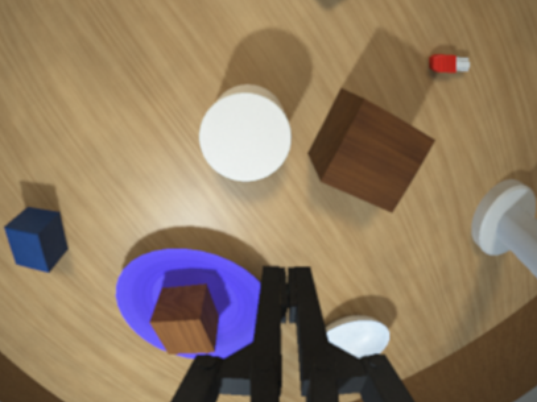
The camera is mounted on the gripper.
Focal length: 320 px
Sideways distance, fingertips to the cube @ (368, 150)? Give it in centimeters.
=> 5.8 cm to the right
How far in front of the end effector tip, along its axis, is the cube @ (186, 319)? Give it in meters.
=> 0.102 m
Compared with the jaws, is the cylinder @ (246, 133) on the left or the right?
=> left
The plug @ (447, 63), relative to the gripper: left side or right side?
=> right
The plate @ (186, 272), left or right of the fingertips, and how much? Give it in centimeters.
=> 9.1 cm to the left
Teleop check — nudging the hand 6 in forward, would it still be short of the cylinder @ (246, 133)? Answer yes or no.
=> no
